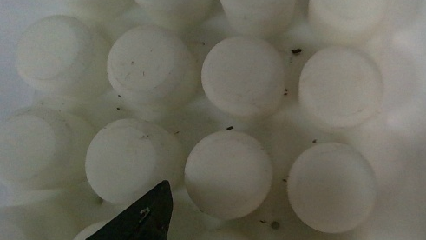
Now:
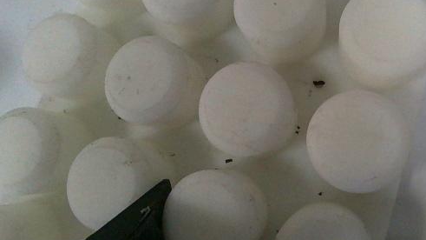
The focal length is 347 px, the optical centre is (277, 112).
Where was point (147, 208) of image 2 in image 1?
on the gripper
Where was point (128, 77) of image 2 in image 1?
moved
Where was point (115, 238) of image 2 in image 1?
on the gripper
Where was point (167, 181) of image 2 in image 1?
on the gripper
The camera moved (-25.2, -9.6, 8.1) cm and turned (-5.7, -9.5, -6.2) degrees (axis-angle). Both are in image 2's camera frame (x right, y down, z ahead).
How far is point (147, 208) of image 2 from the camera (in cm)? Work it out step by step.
In image 1: it moves with the camera, so can't triangulate
Estimated depth ≈ 8.5 cm
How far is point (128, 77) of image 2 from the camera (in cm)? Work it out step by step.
In image 1: it moved, so can't triangulate
Estimated depth ≈ 10.0 cm
